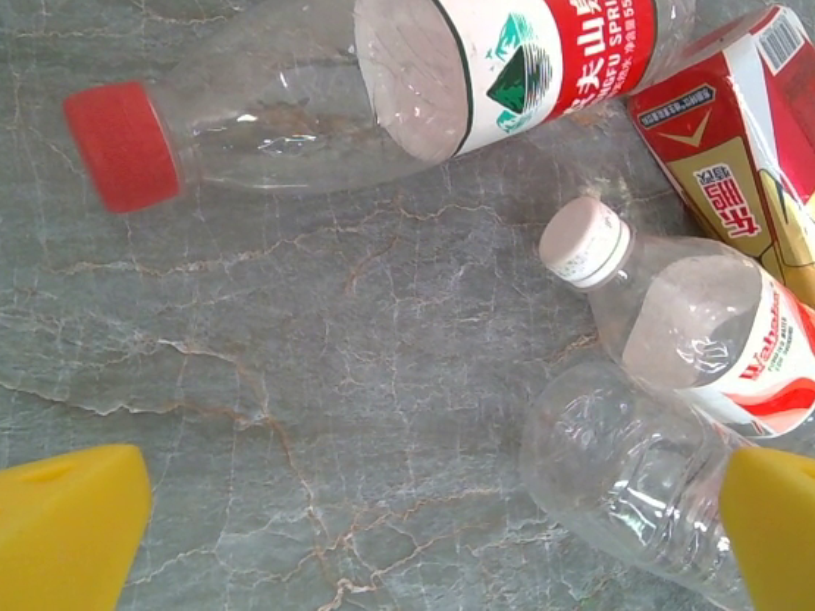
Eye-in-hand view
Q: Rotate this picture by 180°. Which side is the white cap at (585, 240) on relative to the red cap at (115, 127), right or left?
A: left
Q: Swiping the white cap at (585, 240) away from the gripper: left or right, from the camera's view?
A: right
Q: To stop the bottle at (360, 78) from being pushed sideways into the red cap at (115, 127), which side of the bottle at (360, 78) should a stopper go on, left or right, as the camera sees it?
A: left
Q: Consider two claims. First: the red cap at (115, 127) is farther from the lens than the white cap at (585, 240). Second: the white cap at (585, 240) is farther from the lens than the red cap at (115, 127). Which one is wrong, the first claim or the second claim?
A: the first claim
